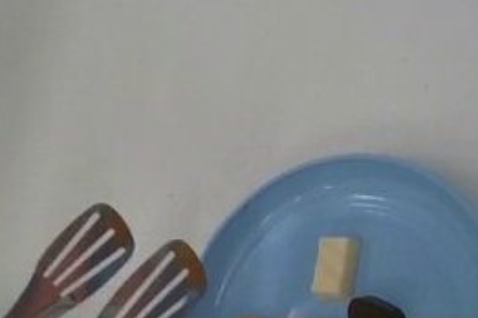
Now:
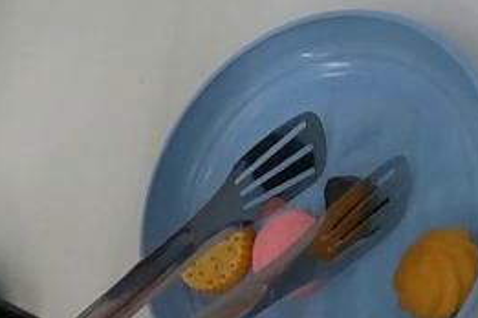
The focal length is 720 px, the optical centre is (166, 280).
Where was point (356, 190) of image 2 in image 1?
[376, 309]
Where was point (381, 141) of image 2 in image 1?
[396, 268]
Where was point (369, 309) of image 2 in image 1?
out of view
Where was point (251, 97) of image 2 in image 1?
[277, 222]
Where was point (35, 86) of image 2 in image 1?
[68, 196]
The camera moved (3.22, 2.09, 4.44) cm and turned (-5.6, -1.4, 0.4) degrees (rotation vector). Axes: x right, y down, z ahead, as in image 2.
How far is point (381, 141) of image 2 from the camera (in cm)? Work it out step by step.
Match in image 1: (396, 268)
Lens distortion: small
Without the rotation = (396, 268) rotated by (5.6, 1.4, -0.4) degrees = (417, 195)
Shift in y = 195 - 141 = 54 px
Pixels from centre = 195 - 280 = -85 px
Depth = (focal length · move down - pixels from centre · move ahead) / shift = (720 · 2.09 - (-85) · 4.44) / 54 = (1504.8 - (-377.4)) / 54 = 1882.2 / 54 = 34.9 cm
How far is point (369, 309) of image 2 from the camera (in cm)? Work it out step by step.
Match in image 1: out of view, so can't triangulate
Estimated depth ≈ 33.3 cm
